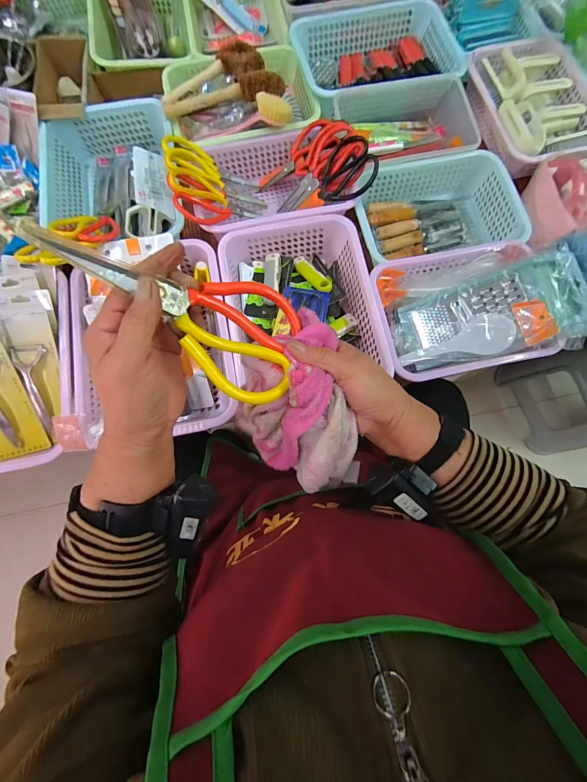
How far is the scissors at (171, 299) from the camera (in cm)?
24.6
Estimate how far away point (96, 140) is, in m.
0.60
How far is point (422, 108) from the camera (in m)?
0.63
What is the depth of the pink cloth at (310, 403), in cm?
30.5
